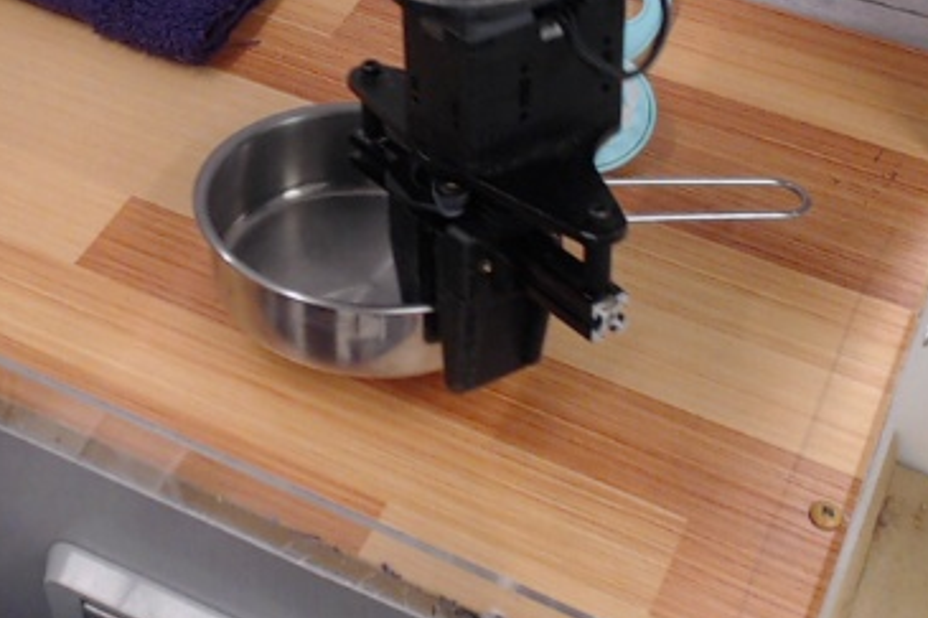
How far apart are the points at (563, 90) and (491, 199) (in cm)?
3.1
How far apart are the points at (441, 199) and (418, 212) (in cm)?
0.7
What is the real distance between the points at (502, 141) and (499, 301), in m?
0.039
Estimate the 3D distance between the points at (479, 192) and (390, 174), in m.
0.023
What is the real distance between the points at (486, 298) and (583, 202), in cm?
4.0
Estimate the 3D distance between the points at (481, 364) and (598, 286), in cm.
4.8
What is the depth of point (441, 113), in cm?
35.8
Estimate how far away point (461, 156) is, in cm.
35.5
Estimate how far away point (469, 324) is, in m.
0.368
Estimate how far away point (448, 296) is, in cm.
37.2
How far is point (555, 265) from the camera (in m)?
0.350
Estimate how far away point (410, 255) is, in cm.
38.4
